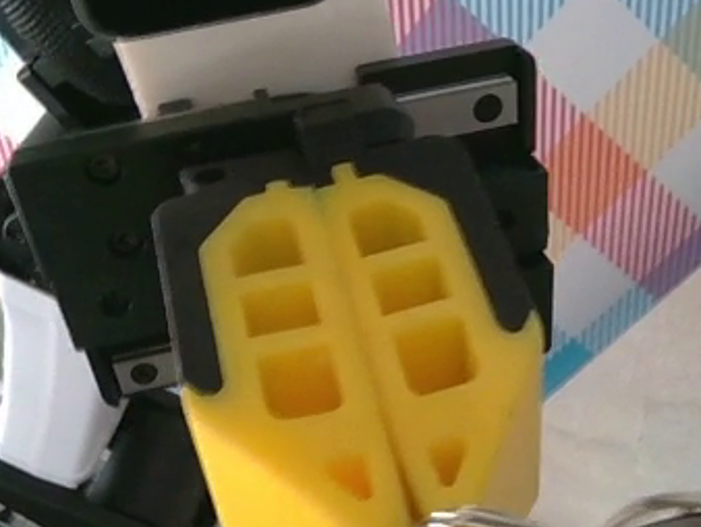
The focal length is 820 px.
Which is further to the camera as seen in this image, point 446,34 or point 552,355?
point 552,355

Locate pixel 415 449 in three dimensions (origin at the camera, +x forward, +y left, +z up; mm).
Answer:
(102, -8, -23)

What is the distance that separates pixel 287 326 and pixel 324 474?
24mm

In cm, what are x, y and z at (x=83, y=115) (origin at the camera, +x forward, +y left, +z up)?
(23.7, 7.8, 4.3)

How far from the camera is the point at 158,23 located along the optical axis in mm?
128

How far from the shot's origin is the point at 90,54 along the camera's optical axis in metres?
0.214

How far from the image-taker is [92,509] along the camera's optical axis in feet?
1.488

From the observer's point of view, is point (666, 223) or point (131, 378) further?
point (666, 223)

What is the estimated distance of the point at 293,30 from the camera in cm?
14.4

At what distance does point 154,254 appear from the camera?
0.508 ft

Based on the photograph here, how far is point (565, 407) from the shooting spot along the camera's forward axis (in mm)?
793

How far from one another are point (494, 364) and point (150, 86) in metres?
0.080

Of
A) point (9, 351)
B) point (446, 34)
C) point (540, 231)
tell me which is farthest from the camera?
point (446, 34)

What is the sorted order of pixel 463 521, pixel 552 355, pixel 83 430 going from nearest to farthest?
pixel 463 521 < pixel 83 430 < pixel 552 355

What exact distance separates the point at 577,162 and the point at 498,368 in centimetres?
70.3

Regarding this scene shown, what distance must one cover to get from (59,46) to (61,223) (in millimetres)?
89

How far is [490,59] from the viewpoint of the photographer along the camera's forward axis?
164 millimetres

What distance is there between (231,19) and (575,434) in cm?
69.8

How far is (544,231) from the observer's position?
6.81 inches

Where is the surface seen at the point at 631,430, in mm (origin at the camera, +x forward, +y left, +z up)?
(708, -243, -145)

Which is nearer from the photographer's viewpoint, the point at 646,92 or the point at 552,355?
the point at 646,92

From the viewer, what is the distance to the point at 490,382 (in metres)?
0.108

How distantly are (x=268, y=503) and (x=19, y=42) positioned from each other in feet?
0.565
